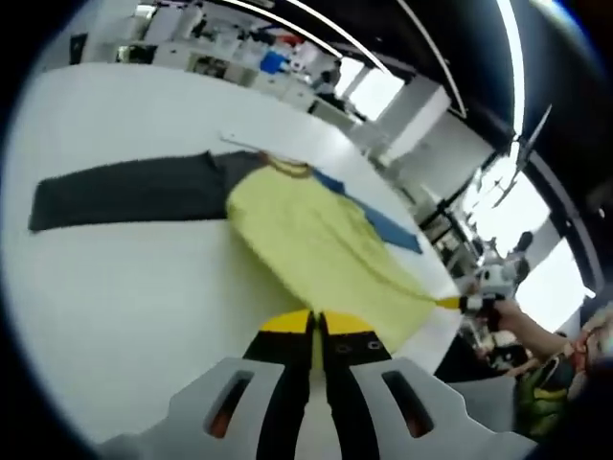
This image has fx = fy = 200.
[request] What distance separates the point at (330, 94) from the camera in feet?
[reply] 8 ft
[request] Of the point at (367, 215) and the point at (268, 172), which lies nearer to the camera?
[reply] the point at (268, 172)
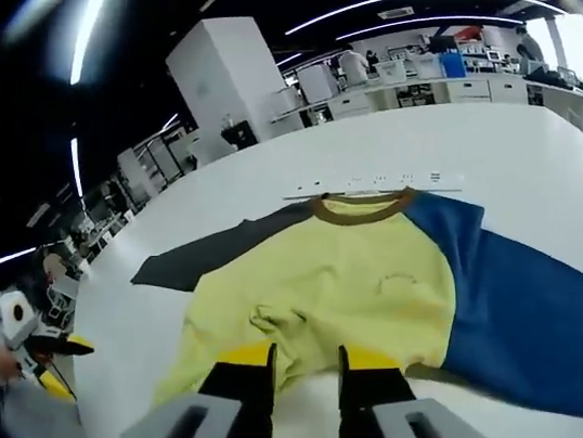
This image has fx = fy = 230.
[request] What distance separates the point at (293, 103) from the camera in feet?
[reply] 8 ft
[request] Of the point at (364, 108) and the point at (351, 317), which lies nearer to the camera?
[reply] the point at (351, 317)
